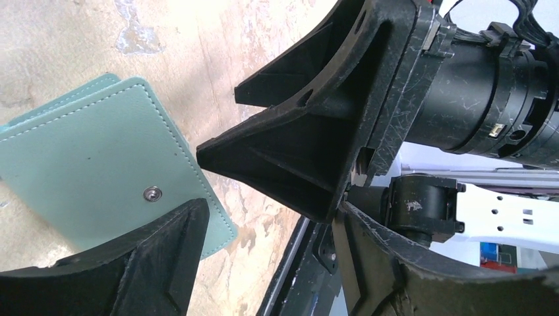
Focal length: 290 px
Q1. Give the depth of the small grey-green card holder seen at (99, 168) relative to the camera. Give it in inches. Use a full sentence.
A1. From the lens, the small grey-green card holder is about 5.0 in away.

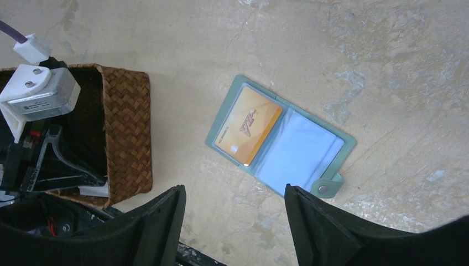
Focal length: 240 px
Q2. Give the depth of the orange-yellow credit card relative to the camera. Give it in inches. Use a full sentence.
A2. From the lens, the orange-yellow credit card is about 11.6 in away.

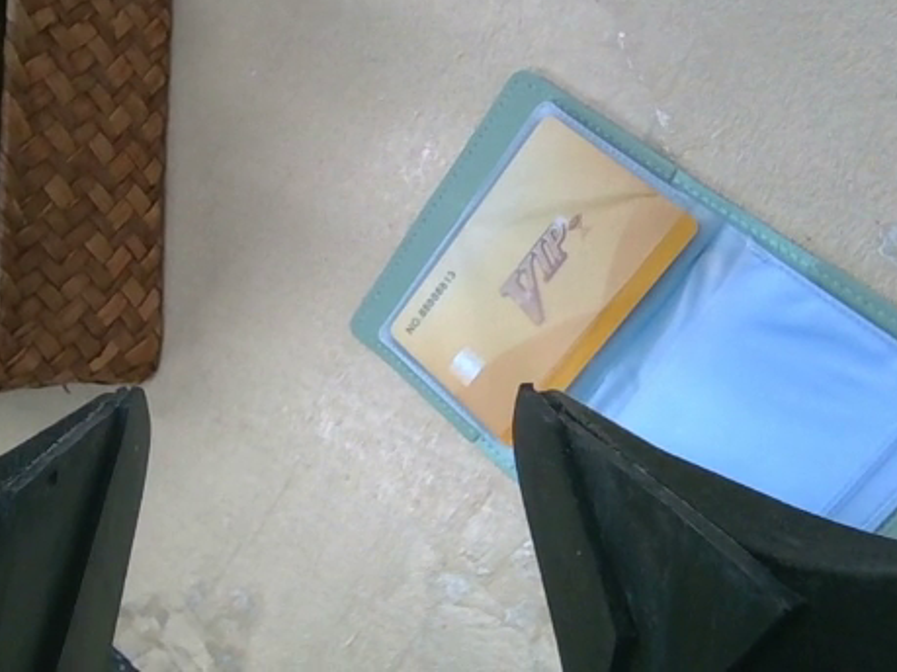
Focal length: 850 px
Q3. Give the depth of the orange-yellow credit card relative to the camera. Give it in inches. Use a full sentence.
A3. From the lens, the orange-yellow credit card is about 9.7 in away.

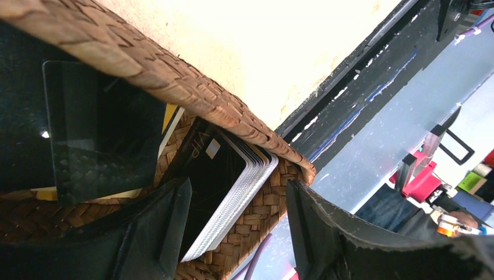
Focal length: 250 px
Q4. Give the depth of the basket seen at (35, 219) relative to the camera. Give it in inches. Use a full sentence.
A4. From the lens, the basket seen at (35, 219) is about 4.9 in away.

